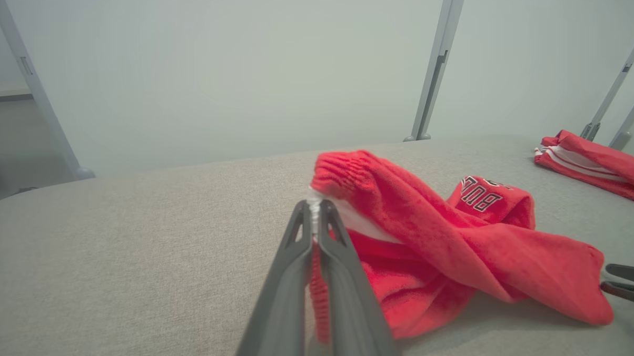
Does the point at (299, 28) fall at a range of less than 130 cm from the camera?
Yes

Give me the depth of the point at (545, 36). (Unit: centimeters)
Approx. 83.5 cm

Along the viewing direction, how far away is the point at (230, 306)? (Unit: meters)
Approx. 0.202 m

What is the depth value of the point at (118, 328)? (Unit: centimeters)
Approx. 18.3 cm

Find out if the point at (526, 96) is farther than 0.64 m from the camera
Yes

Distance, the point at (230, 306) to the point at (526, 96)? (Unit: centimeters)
Approx. 120.0 cm

